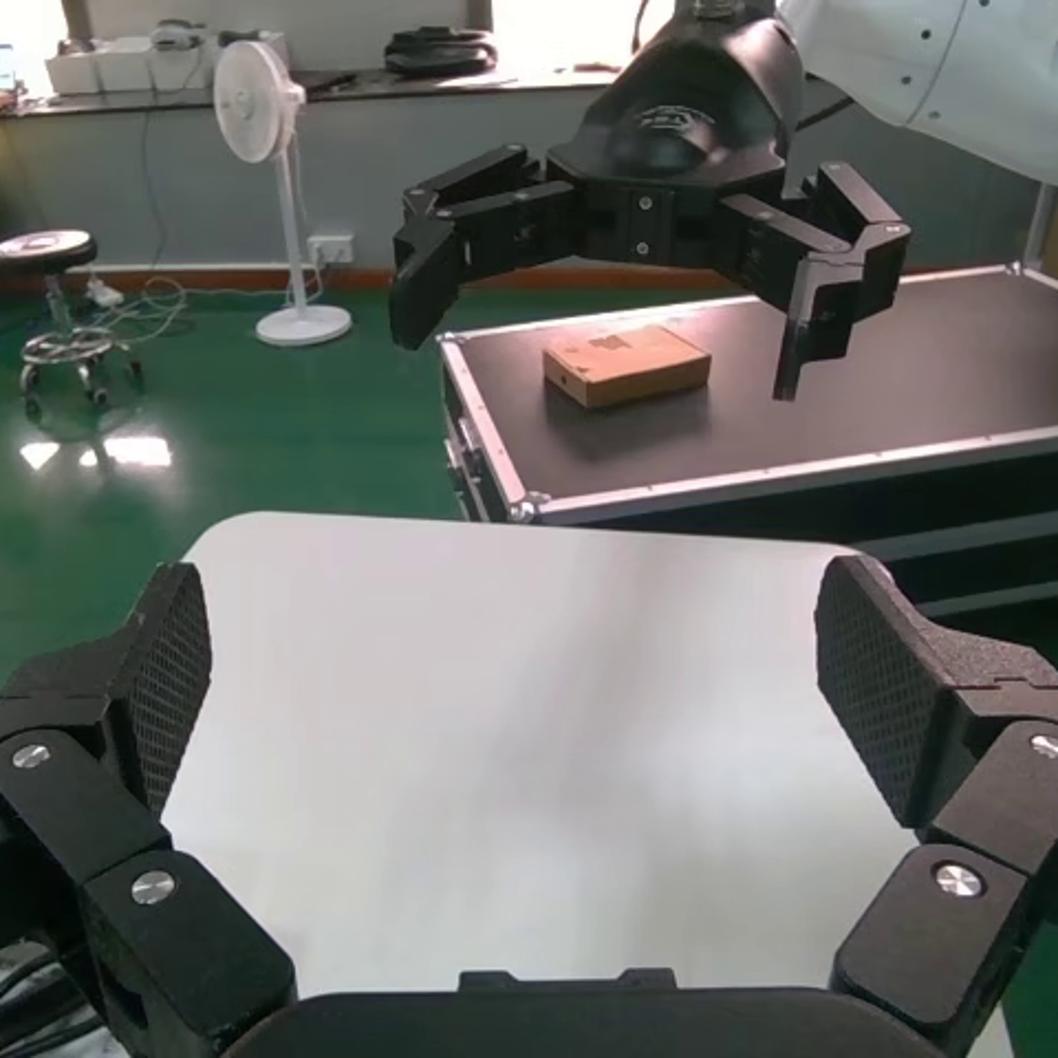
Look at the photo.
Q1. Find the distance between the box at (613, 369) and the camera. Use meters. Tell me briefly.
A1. From the viewpoint of this photo, the box at (613, 369) is 1.63 meters away.

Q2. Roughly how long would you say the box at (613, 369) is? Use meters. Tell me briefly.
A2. The real-world length of the box at (613, 369) comes to approximately 0.27 meters.

